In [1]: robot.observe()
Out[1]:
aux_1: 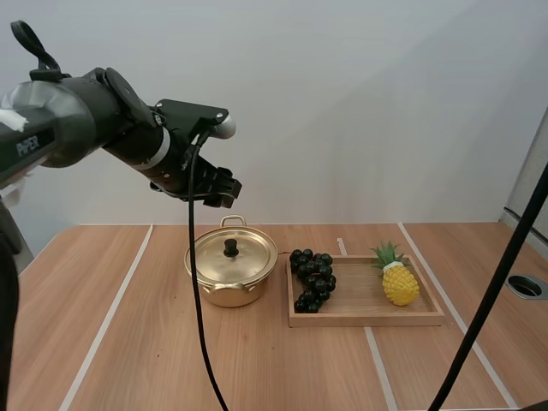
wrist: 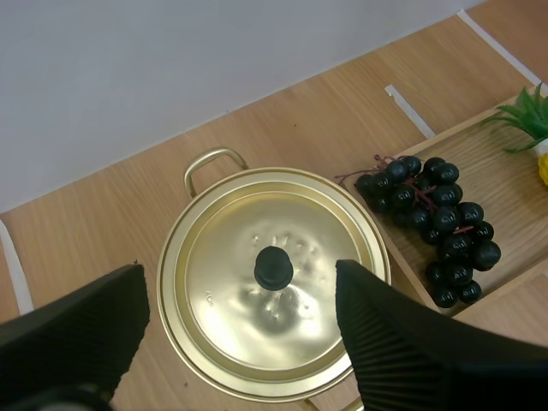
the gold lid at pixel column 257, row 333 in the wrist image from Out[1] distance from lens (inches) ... 9.1
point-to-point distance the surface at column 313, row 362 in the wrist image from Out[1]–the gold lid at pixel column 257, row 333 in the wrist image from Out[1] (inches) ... 1.7
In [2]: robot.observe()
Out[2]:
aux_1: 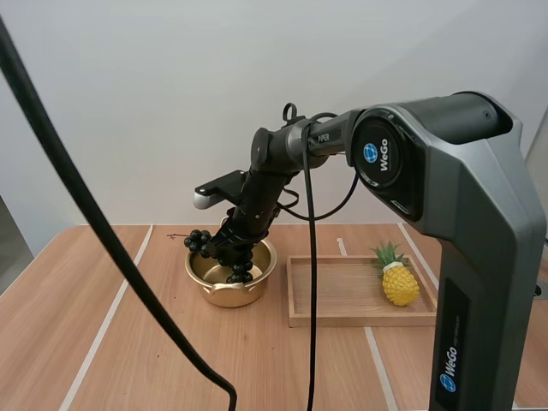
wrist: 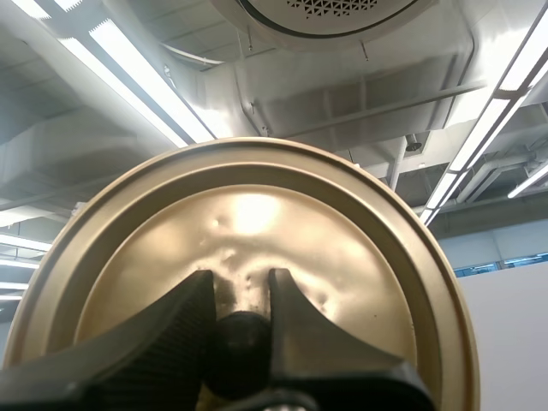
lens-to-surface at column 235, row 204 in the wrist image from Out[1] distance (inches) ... 10.8
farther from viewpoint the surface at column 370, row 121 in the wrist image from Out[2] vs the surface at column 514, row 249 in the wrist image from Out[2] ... surface at column 514, row 249 in the wrist image from Out[2]
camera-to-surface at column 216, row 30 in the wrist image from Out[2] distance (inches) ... 82.5
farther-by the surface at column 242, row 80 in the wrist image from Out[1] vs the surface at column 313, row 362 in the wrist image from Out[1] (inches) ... 5.4
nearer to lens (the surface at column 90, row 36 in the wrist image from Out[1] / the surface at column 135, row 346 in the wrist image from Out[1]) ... surface at column 135, row 346 in the wrist image from Out[1]
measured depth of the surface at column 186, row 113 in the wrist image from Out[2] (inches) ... 71.1
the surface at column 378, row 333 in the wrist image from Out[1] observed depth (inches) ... 3.2
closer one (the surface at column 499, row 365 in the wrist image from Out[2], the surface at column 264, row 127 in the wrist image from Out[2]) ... surface at column 499, row 365 in the wrist image from Out[2]
